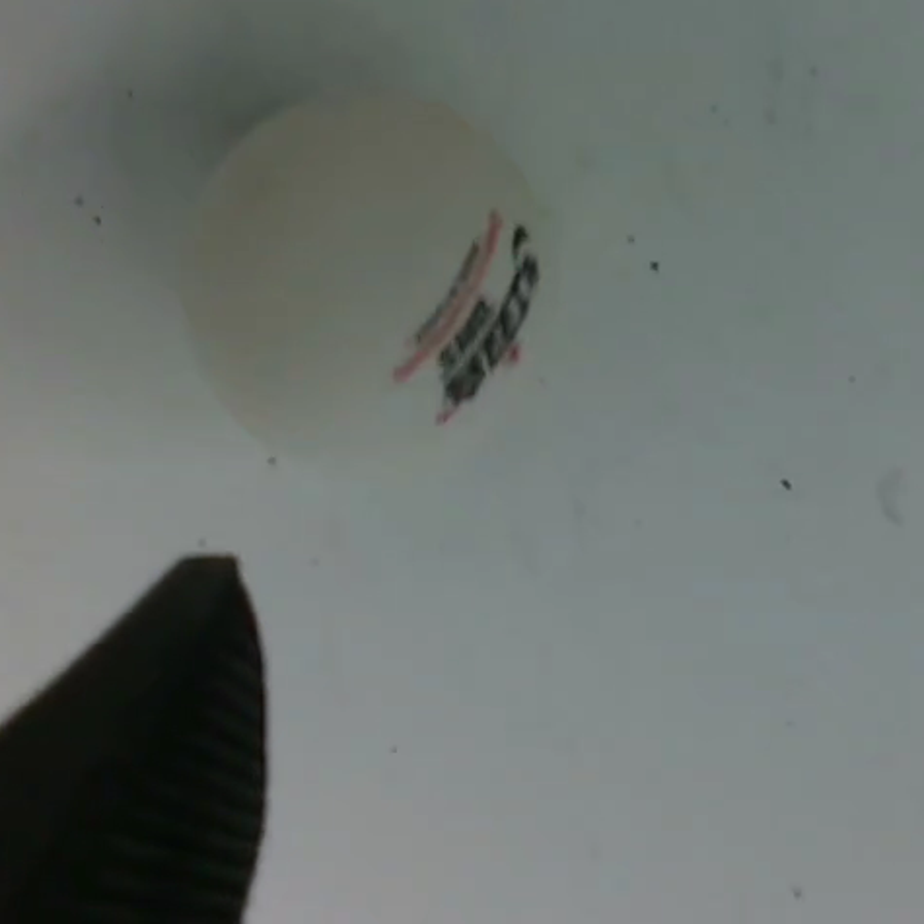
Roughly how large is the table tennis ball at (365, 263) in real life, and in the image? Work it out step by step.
Real size ≈ 4.3 cm
Edges: (365, 98), (365, 460)
Apparent size = 460 - 98 = 362 px
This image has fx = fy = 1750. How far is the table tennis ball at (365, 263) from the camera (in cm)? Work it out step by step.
Distance from the camera = focal length · real size / apparent size = 1750 · 4.3 / 362 = 20.8 cm
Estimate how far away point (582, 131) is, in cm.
21.3
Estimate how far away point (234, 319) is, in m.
0.20
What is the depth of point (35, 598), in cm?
19.4
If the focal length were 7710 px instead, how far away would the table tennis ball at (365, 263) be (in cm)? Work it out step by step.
Distance from the camera = focal length · real size / apparent size = 7710 · 4.3 / 362 = 91.6 cm
